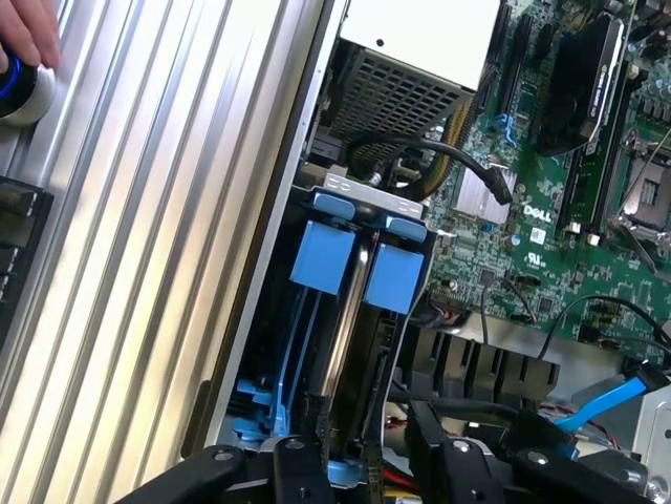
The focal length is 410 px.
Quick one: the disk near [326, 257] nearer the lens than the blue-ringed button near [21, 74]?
Yes

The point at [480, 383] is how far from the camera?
Looks like 25.0 centimeters.

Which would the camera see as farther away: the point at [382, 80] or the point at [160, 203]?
The point at [160, 203] is the more distant one.

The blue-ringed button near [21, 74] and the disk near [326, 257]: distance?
Approximately 25.8 centimeters.

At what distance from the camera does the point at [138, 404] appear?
Maybe 30.4 centimeters.

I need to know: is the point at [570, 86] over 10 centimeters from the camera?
Yes

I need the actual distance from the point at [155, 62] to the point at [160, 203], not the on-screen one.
~10.8 centimeters

